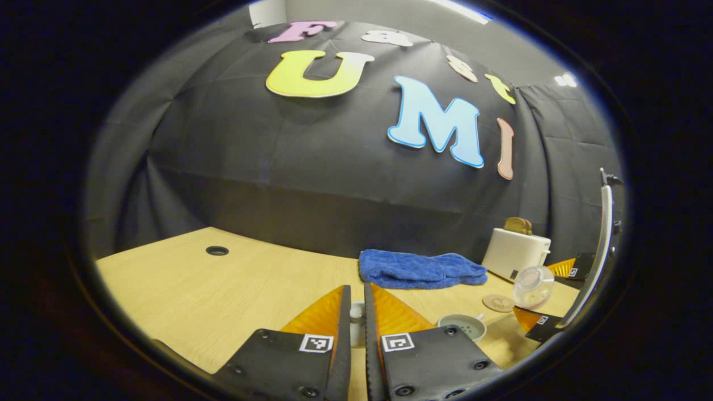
> Quick one: depth of the spot at x=462, y=238 in cm? Round it.
I'd estimate 51 centimeters.
> Tell me how far into the scene the folded blue towel at x=421, y=268 sits, measured from the camera. Give it in cm. Round it.
Approximately 37 centimeters.
> Q: distance between the table at x=217, y=298 and the folded blue towel at x=421, y=268 in cm? Round it.
Roughly 41 centimeters in a straight line.
> Does the spot at x=233, y=225 or the table at x=217, y=298 sit farther from the camera?
The farther one is the spot at x=233, y=225.
> Give me the direct distance from the spot at x=233, y=225 to the spot at x=237, y=199. Give it in cm. Round it.
That's roughly 9 centimeters.
> Let me check the distance from the spot at x=228, y=290 to the spot at x=462, y=238. Give it in cm. Round it.
63 centimeters or so.
> Estimate how far from the lens the spot at x=228, y=290 is. Give it in cm. Round it.
Its depth is about 18 centimeters.
> Is the spot at x=237, y=199 more remote from the camera than the spot at x=266, y=327?
Yes.
